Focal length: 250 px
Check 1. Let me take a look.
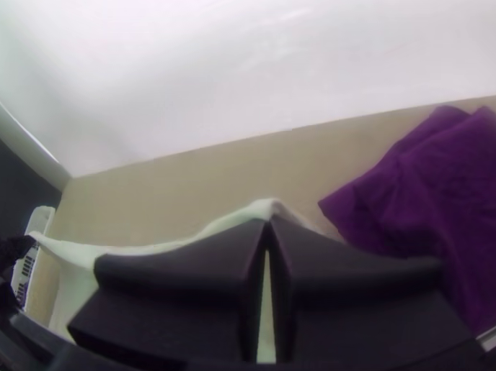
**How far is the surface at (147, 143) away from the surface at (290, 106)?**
About 42.0cm apart.

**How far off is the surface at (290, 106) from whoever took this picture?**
Maybe 46.4cm.

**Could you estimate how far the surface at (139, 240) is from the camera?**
Somewhere near 39.4cm.

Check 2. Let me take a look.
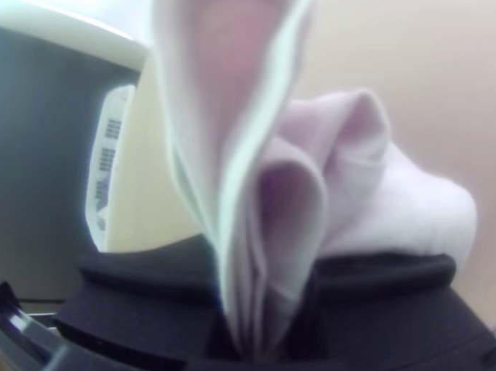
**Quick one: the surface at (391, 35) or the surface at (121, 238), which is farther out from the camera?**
The surface at (121, 238) is deeper.

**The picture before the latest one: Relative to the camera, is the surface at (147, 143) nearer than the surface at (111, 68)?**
no

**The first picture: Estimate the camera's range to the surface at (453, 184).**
Depth: 14.4cm.

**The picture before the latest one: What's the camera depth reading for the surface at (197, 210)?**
The surface at (197, 210) sits about 37.1cm away.

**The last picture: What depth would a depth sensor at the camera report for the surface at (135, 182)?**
Maybe 53.3cm.

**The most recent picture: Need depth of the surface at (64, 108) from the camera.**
It's about 107.7cm away.

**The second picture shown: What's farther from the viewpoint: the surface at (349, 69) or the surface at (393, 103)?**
The surface at (349, 69) is deeper.

